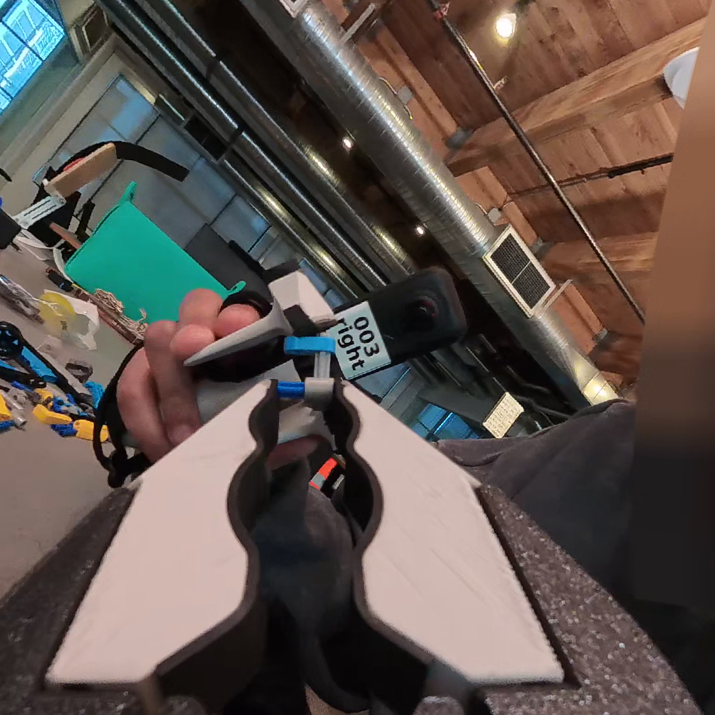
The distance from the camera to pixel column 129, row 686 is 54 millimetres.
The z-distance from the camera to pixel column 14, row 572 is 210 millimetres.
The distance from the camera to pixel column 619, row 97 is 2985 millimetres.
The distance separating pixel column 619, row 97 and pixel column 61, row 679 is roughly 3491 millimetres.
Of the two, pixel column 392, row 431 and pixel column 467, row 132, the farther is pixel column 467, row 132.
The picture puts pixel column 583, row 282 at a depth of 4799 millimetres.
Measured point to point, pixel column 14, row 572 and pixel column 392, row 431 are 214 millimetres apart.
